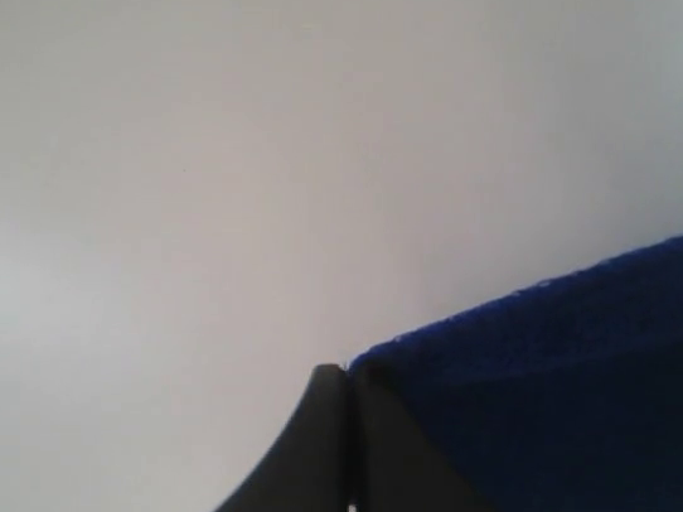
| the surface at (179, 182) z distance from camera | 25 centimeters |
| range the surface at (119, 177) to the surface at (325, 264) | 10 centimeters |
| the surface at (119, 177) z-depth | 26 centimeters |
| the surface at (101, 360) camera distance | 24 centimeters |
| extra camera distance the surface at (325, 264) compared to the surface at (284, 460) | 15 centimeters |
